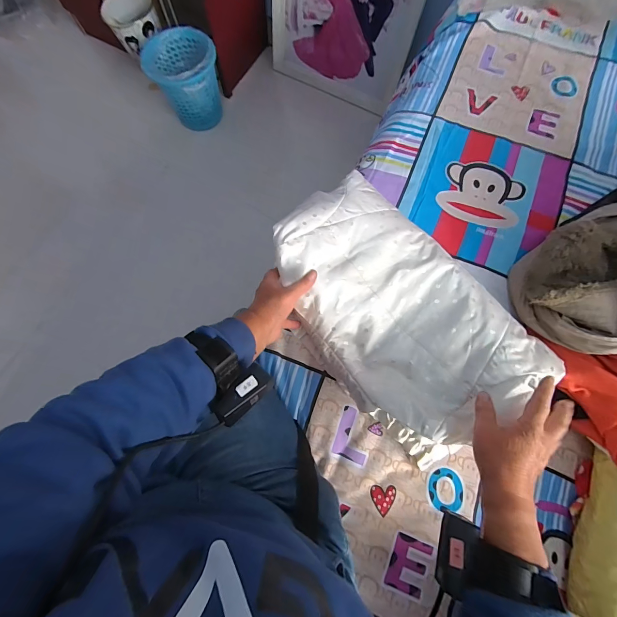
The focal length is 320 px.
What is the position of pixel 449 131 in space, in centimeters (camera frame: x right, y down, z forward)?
(29.8, -37.3, 67.3)

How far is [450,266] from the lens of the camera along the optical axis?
0.51 m

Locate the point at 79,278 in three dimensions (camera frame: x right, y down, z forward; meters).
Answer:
(-1.135, -0.148, 1.580)

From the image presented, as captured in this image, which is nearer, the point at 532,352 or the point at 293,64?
the point at 532,352

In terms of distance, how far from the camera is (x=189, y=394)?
0.32 m

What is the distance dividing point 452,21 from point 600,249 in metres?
0.66

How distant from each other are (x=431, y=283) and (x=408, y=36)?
110.4 centimetres

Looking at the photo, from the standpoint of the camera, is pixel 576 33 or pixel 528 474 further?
pixel 576 33

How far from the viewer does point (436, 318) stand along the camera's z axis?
0.50 meters

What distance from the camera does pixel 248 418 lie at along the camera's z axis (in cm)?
48.0

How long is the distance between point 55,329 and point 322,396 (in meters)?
1.56

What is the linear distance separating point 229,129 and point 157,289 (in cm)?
98.2

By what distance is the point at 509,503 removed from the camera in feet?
1.10

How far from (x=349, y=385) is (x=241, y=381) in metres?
0.20

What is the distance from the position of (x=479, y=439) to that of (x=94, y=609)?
0.39 m

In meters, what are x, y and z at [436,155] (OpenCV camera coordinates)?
(0.265, -0.317, 0.662)

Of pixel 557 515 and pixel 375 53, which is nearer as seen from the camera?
pixel 557 515

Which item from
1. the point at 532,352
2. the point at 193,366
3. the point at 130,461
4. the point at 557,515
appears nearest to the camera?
the point at 130,461

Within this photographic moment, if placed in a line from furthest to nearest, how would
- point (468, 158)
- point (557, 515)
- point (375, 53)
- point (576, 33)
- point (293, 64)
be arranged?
1. point (293, 64)
2. point (375, 53)
3. point (576, 33)
4. point (468, 158)
5. point (557, 515)

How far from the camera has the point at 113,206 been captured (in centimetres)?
168.4

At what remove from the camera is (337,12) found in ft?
3.90

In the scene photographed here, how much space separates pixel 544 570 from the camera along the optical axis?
303 mm

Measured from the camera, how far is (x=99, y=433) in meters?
0.26
